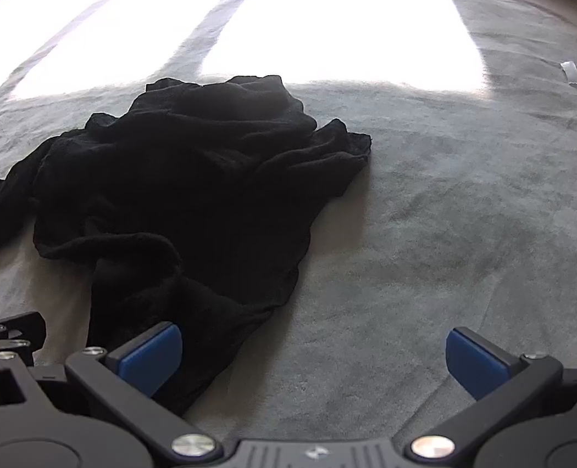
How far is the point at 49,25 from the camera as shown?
2.012ft

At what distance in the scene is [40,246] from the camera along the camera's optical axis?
25.5 centimetres

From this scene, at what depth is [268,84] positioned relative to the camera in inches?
12.48

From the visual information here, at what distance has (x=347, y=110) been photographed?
1.149 feet

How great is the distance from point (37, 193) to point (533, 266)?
359 mm

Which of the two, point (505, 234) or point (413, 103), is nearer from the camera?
point (505, 234)

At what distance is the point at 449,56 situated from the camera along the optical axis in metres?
0.410

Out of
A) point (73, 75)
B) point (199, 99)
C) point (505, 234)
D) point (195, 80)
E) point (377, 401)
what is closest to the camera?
point (377, 401)

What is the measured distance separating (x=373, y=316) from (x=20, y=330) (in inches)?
7.31

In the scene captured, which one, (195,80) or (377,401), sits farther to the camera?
(195,80)

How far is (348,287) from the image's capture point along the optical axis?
0.239 m

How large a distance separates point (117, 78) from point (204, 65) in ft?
0.355

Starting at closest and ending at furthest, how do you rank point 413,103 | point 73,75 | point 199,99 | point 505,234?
point 505,234, point 199,99, point 413,103, point 73,75

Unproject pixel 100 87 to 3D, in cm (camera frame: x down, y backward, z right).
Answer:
(-16.8, -41.7, -22.1)

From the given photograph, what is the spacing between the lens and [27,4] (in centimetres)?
79.2

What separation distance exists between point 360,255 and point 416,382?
0.285ft

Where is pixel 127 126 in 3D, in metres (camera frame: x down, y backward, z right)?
(-0.077, -0.271, -0.116)

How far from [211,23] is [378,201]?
0.385 metres

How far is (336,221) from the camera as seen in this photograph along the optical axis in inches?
10.58

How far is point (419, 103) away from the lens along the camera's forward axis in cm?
35.3

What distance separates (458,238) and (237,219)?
0.146m

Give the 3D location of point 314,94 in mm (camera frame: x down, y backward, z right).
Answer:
(-131, -369, 23)

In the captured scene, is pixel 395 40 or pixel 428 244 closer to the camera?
pixel 428 244
